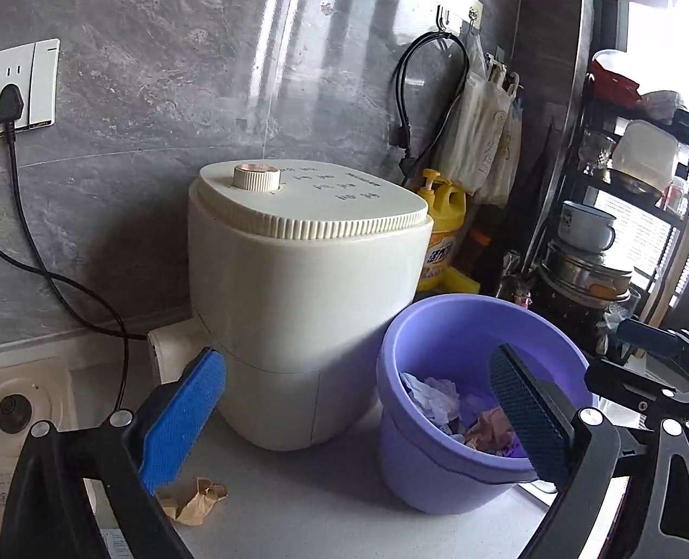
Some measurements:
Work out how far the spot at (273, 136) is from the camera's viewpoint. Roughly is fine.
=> 15 in
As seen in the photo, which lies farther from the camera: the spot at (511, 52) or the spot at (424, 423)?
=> the spot at (511, 52)
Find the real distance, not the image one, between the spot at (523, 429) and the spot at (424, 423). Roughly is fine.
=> 5 in
